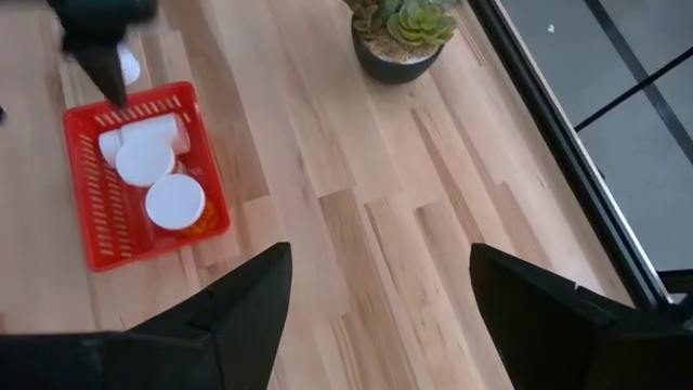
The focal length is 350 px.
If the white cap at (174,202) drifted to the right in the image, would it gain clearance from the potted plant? no
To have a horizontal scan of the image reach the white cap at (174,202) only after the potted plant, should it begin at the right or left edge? right
